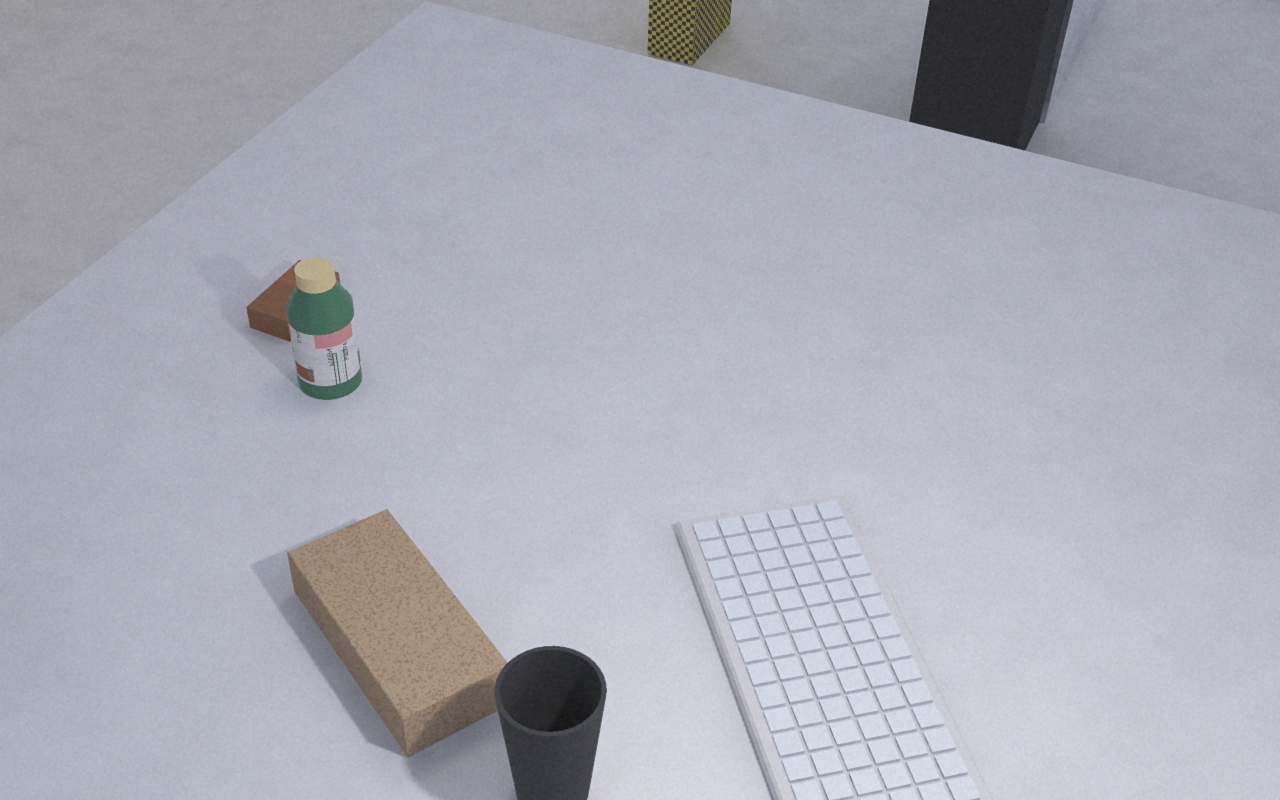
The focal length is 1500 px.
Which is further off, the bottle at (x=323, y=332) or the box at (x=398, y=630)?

The bottle

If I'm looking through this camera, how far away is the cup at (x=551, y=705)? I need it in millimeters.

920 mm

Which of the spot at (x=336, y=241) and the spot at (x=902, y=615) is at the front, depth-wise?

The spot at (x=902, y=615)

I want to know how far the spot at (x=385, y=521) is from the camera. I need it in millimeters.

1049 mm

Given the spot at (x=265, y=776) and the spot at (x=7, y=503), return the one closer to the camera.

The spot at (x=265, y=776)

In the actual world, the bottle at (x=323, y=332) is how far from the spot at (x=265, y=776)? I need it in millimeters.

364 mm

